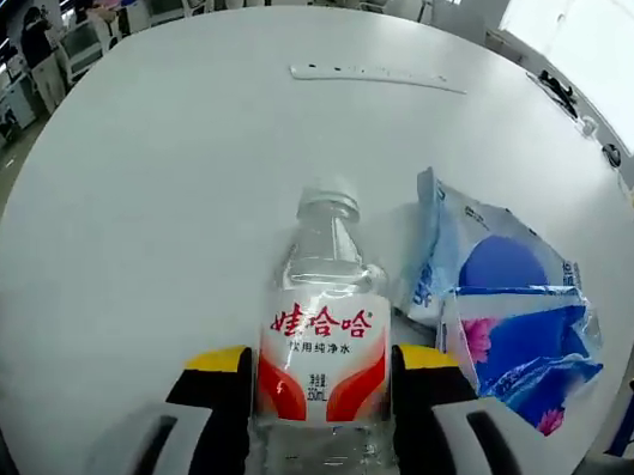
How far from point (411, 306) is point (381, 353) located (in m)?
0.053

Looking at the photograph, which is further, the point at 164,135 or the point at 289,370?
the point at 164,135

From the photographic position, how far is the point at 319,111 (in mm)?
228

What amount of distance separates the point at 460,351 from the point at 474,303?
31mm

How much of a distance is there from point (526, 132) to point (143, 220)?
0.560 m

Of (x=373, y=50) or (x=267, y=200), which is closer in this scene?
(x=267, y=200)

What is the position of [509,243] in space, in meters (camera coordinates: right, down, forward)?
(0.157, 0.005, 0.162)

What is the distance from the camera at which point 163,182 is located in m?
0.171

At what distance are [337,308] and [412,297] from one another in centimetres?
6.3

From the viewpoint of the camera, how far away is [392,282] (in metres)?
0.151

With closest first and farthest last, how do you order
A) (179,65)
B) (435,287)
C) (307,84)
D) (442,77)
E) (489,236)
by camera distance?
(435,287) < (489,236) < (307,84) < (179,65) < (442,77)

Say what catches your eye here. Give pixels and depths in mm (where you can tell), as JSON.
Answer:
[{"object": "white table", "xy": [146, 192], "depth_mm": 165}, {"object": "long thin strip", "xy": [374, 73], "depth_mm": 292}, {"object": "clear water bottle", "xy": [324, 311]}]

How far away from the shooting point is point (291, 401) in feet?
0.232

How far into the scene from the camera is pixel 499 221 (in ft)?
0.558

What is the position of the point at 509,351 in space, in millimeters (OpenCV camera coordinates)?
(97, 58, 91)

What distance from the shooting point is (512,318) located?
0.101 m

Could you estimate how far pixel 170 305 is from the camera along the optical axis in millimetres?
129

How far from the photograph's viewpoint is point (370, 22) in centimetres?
49.3
